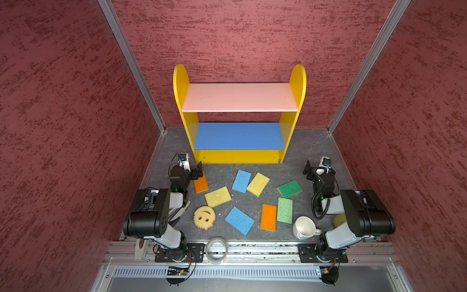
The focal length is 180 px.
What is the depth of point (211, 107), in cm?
74.5
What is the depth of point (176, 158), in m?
1.07
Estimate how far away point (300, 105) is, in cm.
72.8
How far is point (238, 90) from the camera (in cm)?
82.9
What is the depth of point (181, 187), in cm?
73.4
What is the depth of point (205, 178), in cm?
98.2
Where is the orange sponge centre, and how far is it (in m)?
(268, 214), 0.850 m
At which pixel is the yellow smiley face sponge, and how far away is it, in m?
(205, 214), 0.827 m
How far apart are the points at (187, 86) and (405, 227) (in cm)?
111.8
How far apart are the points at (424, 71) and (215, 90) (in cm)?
81.3
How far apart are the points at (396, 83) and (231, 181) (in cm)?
88.8
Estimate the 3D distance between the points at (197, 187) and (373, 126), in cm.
95.7
